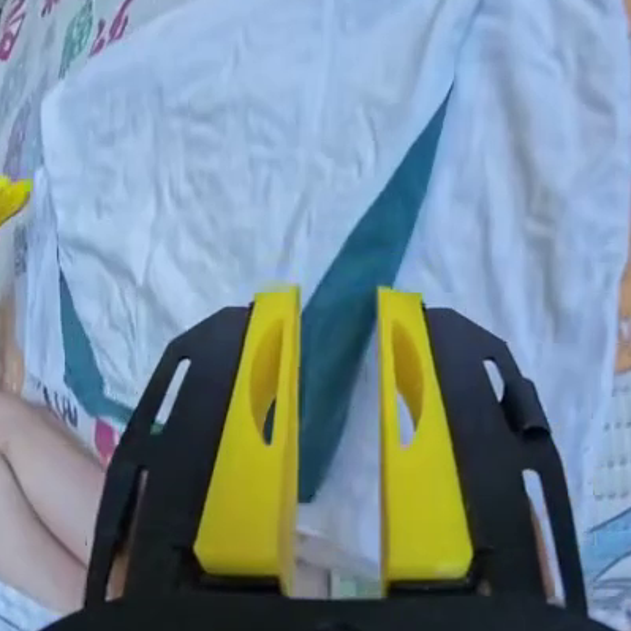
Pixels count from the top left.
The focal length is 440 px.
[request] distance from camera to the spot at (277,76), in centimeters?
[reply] I'd say 24.8 centimeters.
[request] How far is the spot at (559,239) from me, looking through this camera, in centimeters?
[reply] Looks like 15.8 centimeters.
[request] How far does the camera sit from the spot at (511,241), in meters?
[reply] Maybe 0.170 meters.
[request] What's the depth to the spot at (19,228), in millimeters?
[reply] About 525 millimeters.
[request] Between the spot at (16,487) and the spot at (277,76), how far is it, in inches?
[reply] Looks like 13.8 inches.
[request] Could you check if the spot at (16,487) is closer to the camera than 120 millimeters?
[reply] No.
